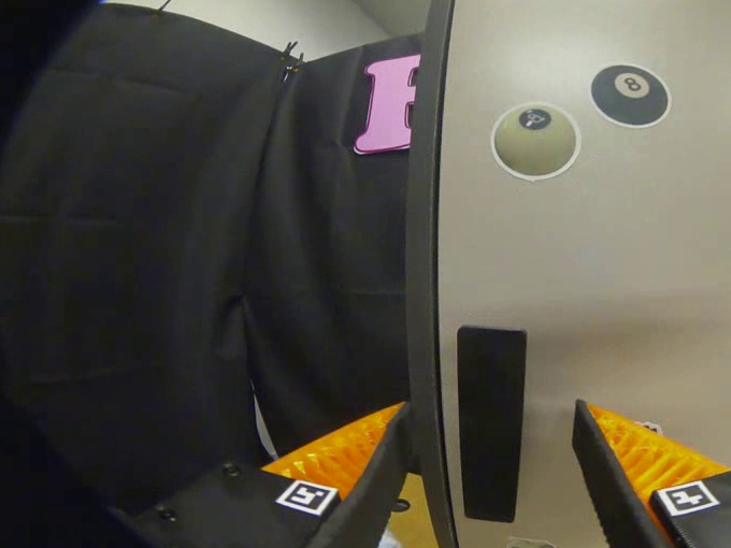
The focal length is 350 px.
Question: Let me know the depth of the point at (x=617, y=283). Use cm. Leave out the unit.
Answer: 13.5

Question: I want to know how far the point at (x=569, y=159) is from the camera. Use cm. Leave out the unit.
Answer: 14.6

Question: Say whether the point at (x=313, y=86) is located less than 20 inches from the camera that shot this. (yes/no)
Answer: No.

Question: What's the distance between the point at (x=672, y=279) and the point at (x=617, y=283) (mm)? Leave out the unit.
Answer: 31

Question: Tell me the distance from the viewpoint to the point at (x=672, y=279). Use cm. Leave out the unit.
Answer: 11.9

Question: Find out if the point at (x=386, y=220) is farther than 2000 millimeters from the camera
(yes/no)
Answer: No.

